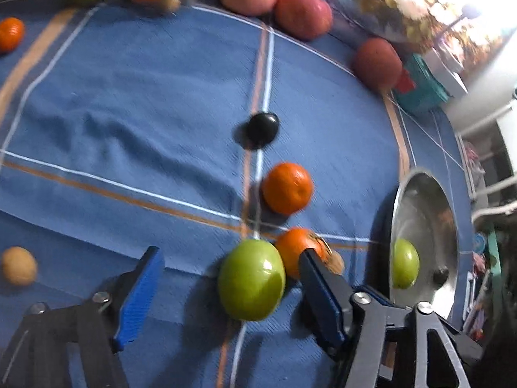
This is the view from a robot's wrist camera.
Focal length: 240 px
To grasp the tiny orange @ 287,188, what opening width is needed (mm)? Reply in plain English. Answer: Measured across, the tiny orange @ 287,188 comes to 36 millimetres.
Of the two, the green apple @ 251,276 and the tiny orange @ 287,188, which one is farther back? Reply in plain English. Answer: Comparing the green apple @ 251,276 with the tiny orange @ 287,188, the object at greater depth is the tiny orange.
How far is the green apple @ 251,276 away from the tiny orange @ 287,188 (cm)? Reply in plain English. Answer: The real-world distance between the green apple @ 251,276 and the tiny orange @ 287,188 is approximately 6.2 centimetres.
